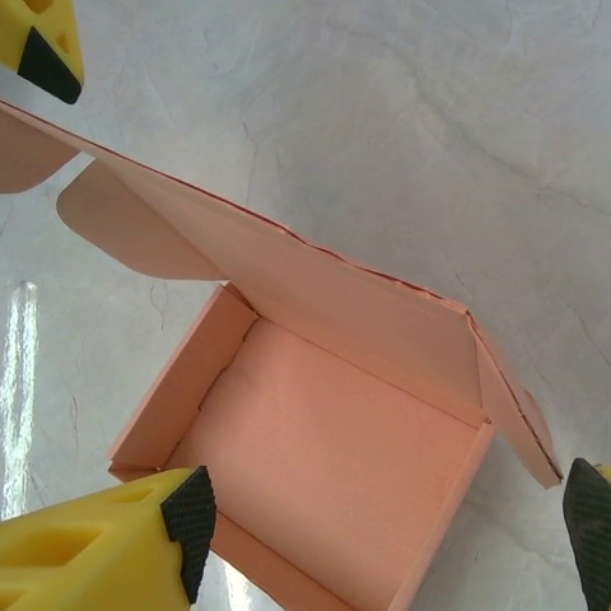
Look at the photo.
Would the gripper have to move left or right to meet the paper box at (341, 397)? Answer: Left
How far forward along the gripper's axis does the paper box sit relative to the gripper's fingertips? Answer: ~0.148 meters
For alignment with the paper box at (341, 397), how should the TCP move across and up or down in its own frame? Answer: 0.024 meters to the left and 0.087 meters down
